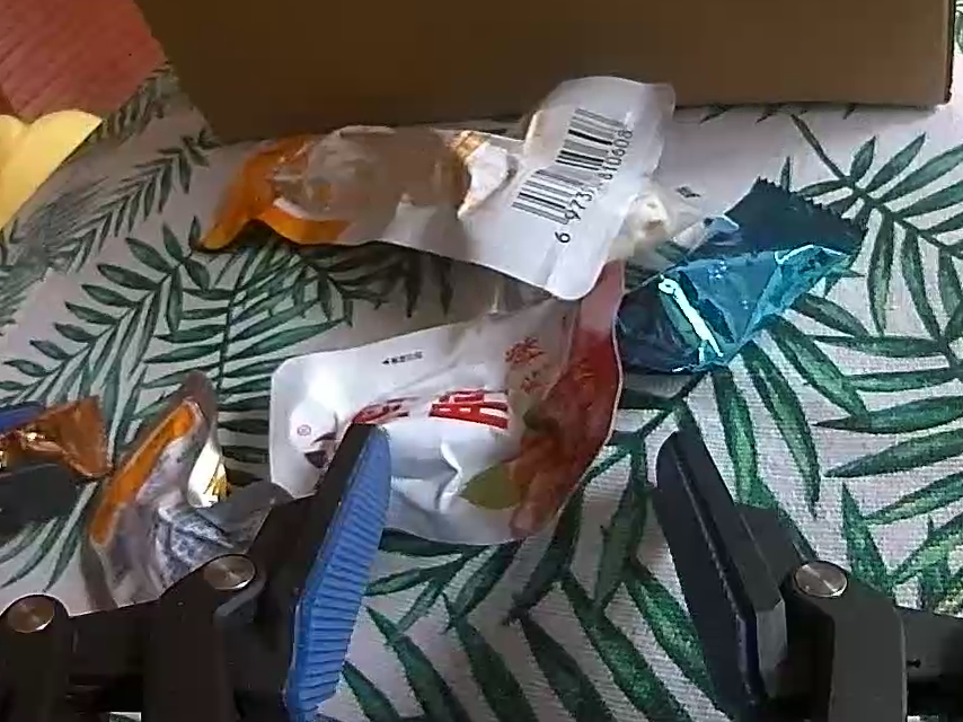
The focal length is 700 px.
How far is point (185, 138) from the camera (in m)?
0.334
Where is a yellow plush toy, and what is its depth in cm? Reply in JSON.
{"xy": [5, 164], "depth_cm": 61.5}
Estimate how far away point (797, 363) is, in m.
0.136
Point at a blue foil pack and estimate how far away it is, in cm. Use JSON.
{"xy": [687, 316], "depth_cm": 13.3}
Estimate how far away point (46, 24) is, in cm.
77.1
